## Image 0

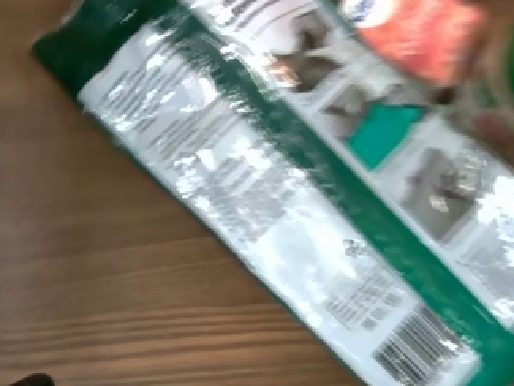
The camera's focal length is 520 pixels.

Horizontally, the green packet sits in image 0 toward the right.
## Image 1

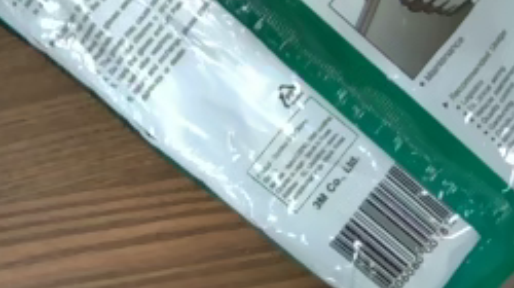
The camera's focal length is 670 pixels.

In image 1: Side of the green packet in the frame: right.
